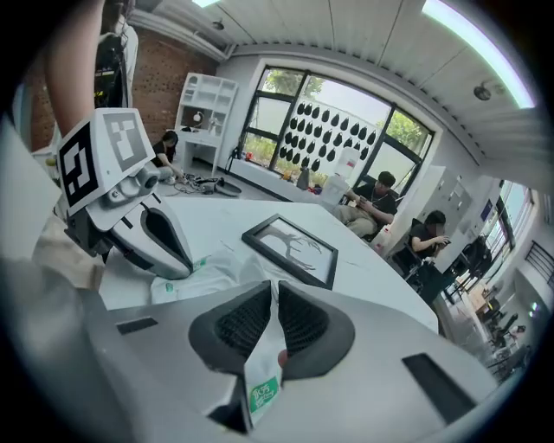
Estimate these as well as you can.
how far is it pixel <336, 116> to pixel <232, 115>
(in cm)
About 206.9 cm, straight-line.

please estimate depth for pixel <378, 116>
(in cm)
That's 159.8 cm.

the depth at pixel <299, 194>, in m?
2.379 m, roughly.

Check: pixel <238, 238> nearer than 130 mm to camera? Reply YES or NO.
NO

